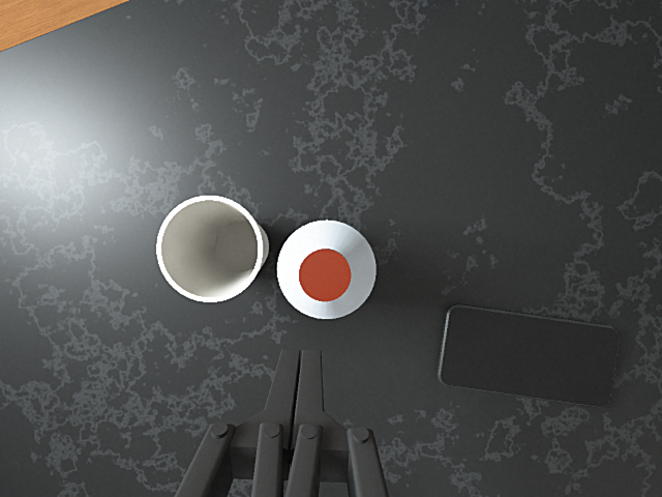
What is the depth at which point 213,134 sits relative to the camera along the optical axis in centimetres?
37.0

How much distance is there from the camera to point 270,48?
0.368 metres

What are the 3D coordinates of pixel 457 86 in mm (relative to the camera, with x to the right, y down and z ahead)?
(113, -144, 366)

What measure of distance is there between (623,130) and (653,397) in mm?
240

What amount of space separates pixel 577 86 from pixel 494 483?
14.32 inches

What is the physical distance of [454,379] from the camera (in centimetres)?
36.3

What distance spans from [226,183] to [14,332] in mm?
239

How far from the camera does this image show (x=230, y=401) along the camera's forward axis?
0.375 m

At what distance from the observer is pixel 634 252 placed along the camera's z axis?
366mm

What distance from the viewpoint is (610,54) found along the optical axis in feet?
1.190

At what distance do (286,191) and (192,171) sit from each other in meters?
0.086

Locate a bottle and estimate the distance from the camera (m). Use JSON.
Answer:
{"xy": [326, 269], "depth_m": 0.232}

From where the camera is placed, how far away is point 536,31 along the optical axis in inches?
14.30

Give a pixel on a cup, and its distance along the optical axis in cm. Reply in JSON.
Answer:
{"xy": [211, 249], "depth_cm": 36.2}

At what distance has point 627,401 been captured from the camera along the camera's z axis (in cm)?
36.9

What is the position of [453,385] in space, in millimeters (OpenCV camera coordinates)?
(109, 122, 363)
